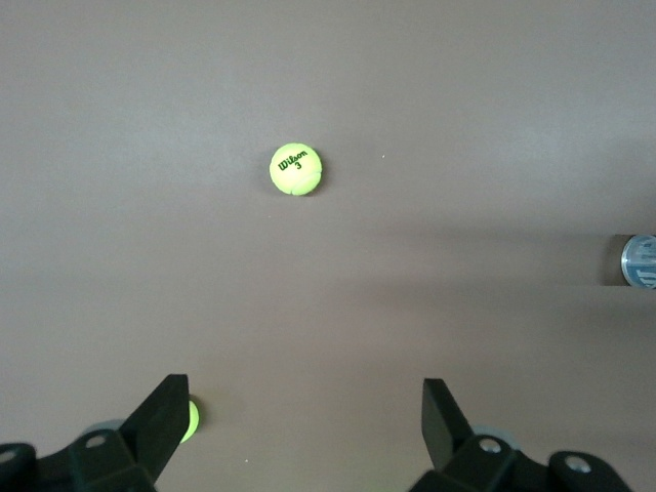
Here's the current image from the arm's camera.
<question>What is the direct line distance between the ball near [295, 169] and pixel [123, 385]?
(a) 0.45 m
(b) 0.94 m</question>
<answer>(a) 0.45 m</answer>
<question>what's the real distance pixel [601, 27] to pixel [216, 252]
(a) 0.30 m
(b) 0.61 m
(c) 1.27 m</question>
<answer>(b) 0.61 m</answer>
<question>Find which of the ball near [295, 169] and pixel [444, 325] lies farther from the camera.
(a) pixel [444, 325]
(b) the ball near [295, 169]</question>
<answer>(a) pixel [444, 325]</answer>
<question>Checking: how far is pixel [632, 22] from my camera right now?
(a) 1.38 m
(b) 0.53 m
(c) 0.32 m
(d) 0.85 m</question>
<answer>(b) 0.53 m</answer>
<question>What is the distance between the camera and pixel [355, 399]?
(a) 0.29 m
(b) 0.63 m</question>
<answer>(b) 0.63 m</answer>
<question>Give the depth of pixel [382, 282] relative to the camera.
(a) 1.48 m
(b) 0.94 m
(c) 0.59 m</question>
<answer>(c) 0.59 m</answer>
<question>How far back from the lens is pixel [601, 27]?
(a) 0.19 m
(b) 0.32 m
(c) 0.53 m</question>
<answer>(c) 0.53 m</answer>
<question>Is the camera more than 1 m away from pixel [123, 385]?
(a) Yes
(b) No</question>
<answer>(b) No</answer>
